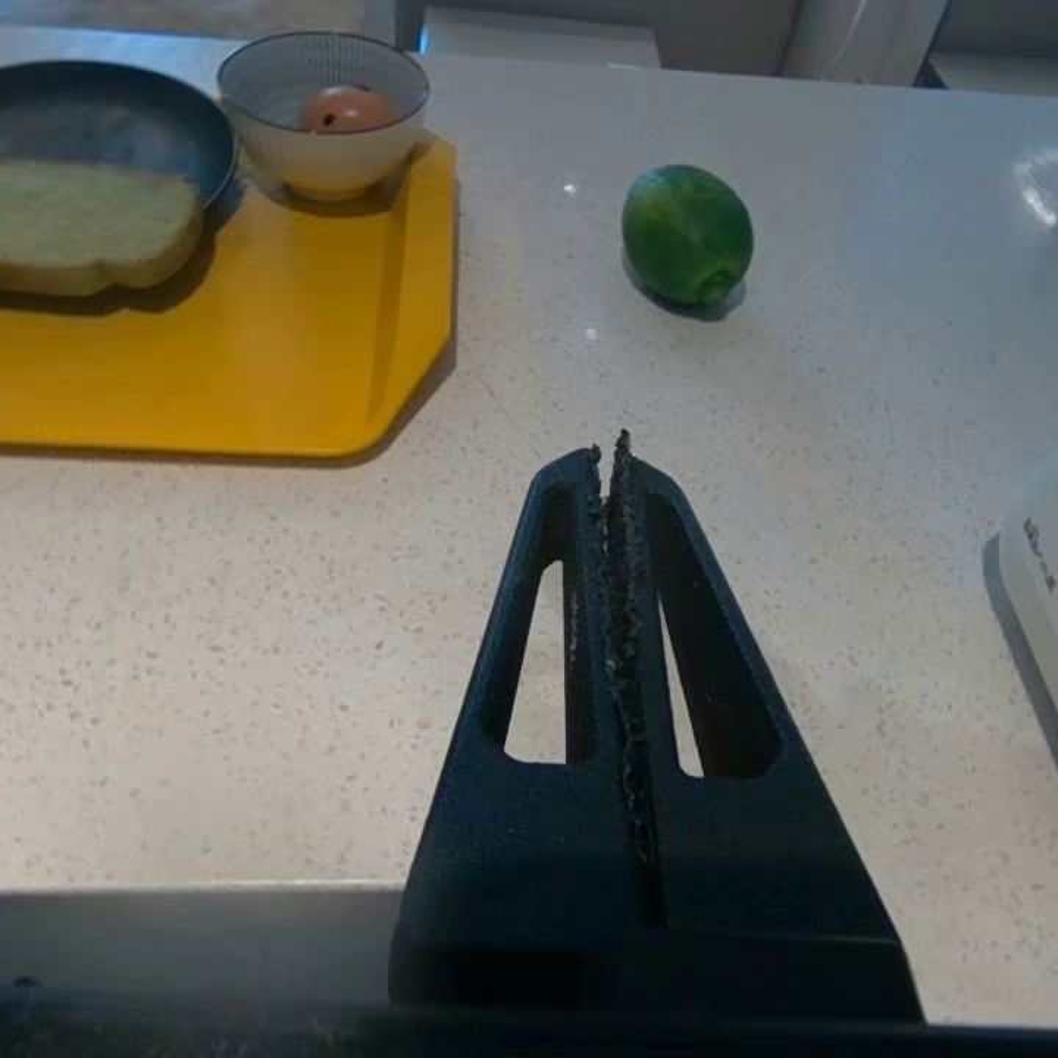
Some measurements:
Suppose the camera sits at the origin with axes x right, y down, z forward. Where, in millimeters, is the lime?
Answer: (90, -166, 492)
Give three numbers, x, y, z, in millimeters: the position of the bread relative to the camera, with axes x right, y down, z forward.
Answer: (-219, -149, 467)
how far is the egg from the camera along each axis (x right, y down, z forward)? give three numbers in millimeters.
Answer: (-95, -241, 539)
